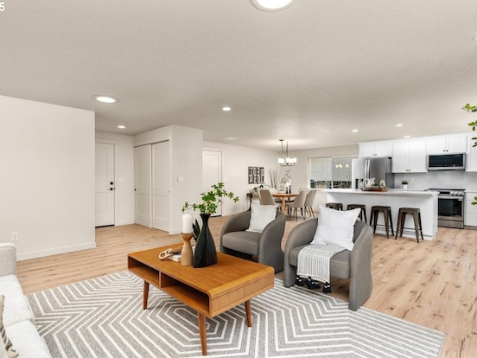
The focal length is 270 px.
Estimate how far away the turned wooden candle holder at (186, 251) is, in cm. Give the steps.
Endpoints: (187, 233), (186, 266)
True size ≈ 27.0 cm
Size in the image = √((187 − 186)² + (266 − 233)²) = 33 px
Depth = focal length × true size / size in the image = 270 × 27.0 / 33 = 220.9 cm
